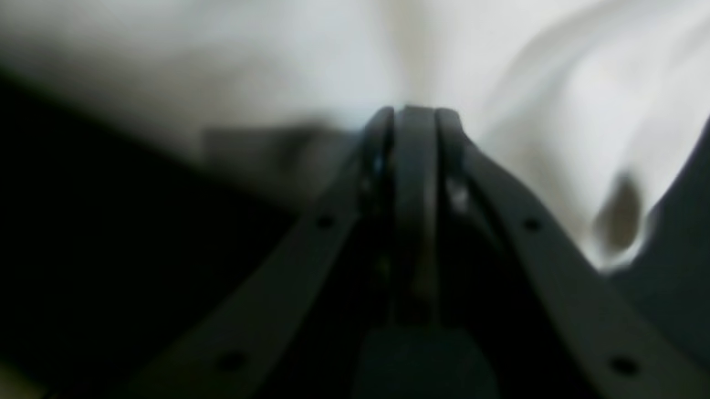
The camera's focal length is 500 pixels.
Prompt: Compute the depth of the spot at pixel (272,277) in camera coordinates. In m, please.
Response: 0.07 meters.

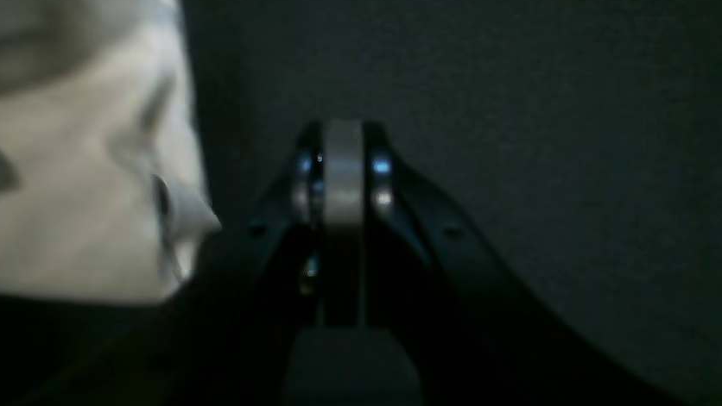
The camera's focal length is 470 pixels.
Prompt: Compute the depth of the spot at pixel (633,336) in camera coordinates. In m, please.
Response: 0.21 meters.

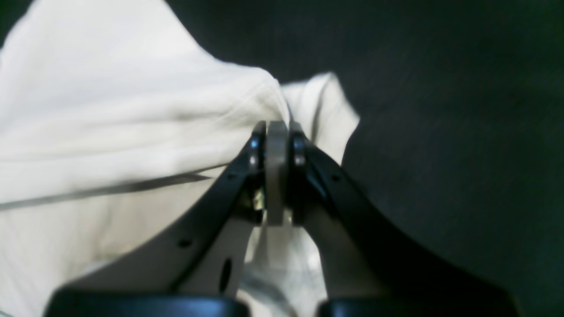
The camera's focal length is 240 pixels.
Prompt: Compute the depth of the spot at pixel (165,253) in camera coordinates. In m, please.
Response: 0.05 meters.

